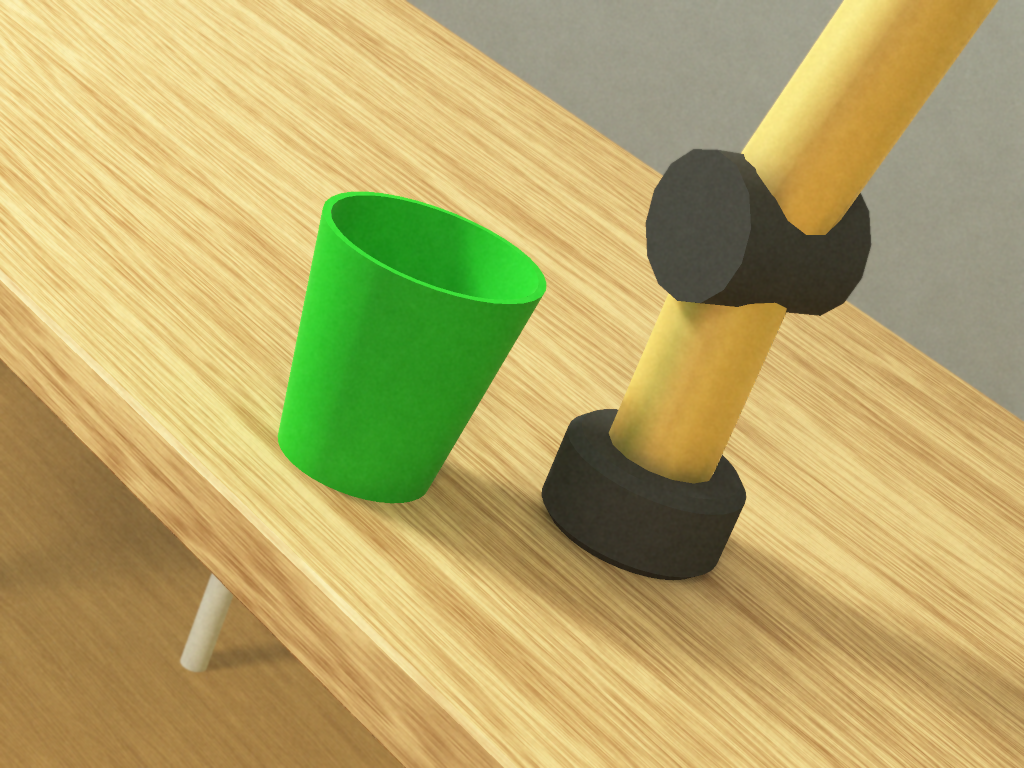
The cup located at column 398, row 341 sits 76.3 centimeters from the camera.
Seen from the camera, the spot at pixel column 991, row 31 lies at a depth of 375.6 centimeters.
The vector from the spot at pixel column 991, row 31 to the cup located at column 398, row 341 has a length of 315.7 centimeters.
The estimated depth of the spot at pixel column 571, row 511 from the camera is 82.2 centimeters.
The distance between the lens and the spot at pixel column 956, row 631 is 88.0 centimeters.
